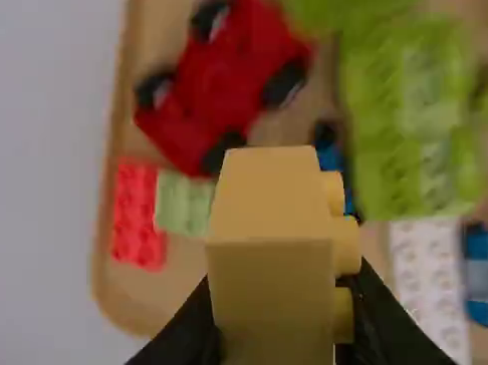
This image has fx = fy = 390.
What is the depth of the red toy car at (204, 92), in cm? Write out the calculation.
Real span: about 9.4 cm
Edge pixels: (155, 144), (280, 16)
Apparent span = sqrt((280 - 155)^2 + (144 - 16)^2) = 179 px
Distance from the camera = focal length * real span / apparent span = 390 * 9.4 / 179 = 20.5 cm
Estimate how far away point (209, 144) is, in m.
0.199
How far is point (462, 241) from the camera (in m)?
0.193
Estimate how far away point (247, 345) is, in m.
0.064
